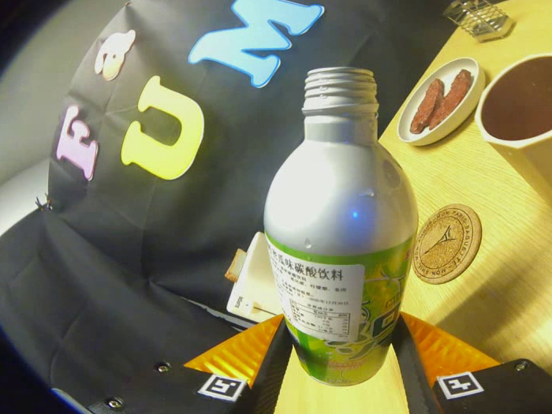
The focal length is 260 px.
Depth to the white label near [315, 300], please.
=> About 8.9 cm
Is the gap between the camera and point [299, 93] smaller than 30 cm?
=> No
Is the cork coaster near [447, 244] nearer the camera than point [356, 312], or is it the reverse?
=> Point [356, 312]
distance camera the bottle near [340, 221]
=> About 7.5 cm
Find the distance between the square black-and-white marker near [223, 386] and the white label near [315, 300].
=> About 5.2 cm
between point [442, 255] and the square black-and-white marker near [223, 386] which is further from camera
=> Point [442, 255]
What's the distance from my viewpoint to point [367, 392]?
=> About 20.9 cm
